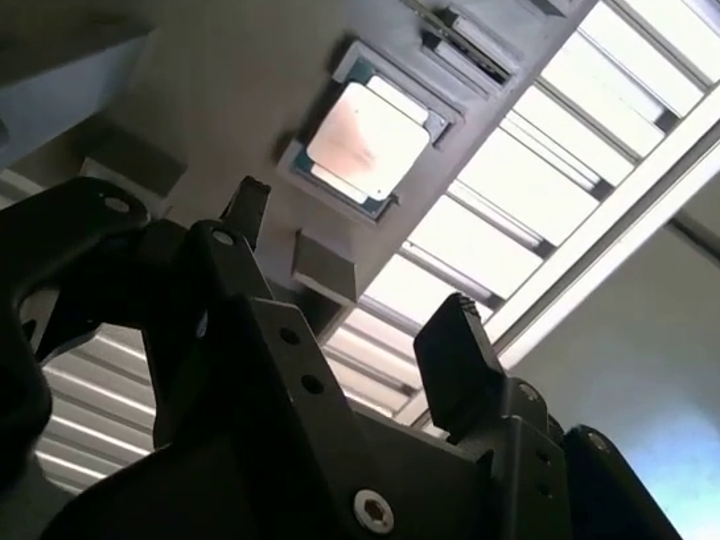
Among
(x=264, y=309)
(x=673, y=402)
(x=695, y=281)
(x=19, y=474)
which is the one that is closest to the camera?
(x=19, y=474)

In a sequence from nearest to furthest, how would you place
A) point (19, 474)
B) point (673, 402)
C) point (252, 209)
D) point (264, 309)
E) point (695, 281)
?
point (19, 474)
point (264, 309)
point (252, 209)
point (695, 281)
point (673, 402)

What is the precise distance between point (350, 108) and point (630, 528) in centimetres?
17.4

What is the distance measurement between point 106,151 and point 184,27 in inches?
2.35

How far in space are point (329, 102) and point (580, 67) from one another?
11.2 centimetres

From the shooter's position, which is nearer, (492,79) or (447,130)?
(492,79)

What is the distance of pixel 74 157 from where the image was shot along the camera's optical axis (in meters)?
0.234

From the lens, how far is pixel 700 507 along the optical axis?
5.985 ft

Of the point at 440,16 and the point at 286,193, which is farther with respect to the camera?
the point at 286,193

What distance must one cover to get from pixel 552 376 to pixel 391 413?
49.52 inches

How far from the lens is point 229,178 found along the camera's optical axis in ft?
0.794

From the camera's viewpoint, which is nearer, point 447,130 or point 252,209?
point 252,209

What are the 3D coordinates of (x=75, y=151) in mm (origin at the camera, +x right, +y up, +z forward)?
(-129, 54, 232)

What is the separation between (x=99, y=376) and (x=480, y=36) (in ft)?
0.906

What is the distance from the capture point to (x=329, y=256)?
0.258 meters

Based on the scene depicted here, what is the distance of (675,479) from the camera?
5.695 feet

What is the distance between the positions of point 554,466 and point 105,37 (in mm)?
186

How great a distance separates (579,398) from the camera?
1513mm

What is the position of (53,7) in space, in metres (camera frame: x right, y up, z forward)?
(-0.122, 0.105, 0.203)

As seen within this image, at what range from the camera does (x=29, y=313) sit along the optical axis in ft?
0.240

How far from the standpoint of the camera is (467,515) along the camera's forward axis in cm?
8.0

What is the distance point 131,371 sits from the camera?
308 mm

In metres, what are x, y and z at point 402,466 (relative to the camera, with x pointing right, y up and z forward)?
(0.007, -0.031, 0.082)
